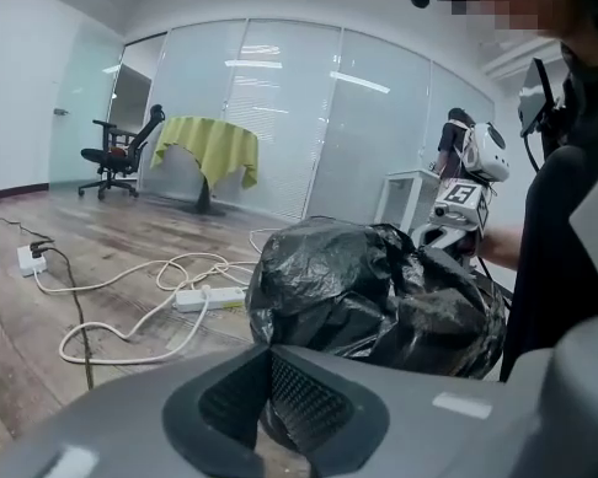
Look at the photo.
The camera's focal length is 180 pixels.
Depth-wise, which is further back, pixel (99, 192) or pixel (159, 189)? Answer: pixel (159, 189)
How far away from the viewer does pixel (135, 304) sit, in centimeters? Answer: 33.0
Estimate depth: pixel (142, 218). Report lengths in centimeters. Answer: 97.6
